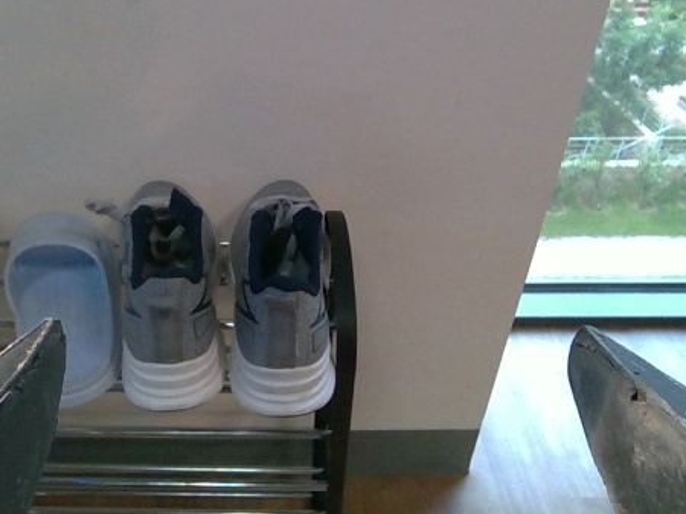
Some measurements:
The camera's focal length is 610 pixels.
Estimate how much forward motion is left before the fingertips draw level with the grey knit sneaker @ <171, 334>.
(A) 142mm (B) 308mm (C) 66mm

B

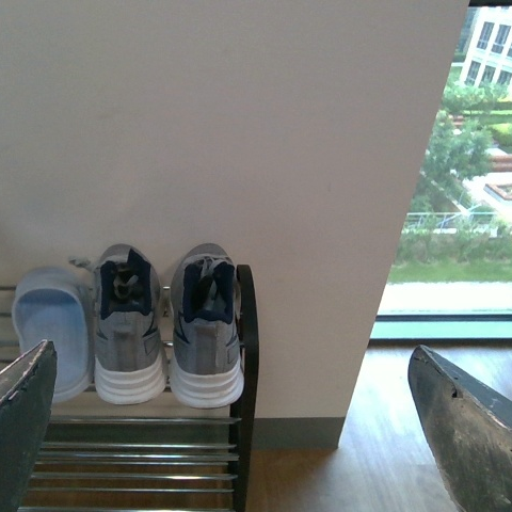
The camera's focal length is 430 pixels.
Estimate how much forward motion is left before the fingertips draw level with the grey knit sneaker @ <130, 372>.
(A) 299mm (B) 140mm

A

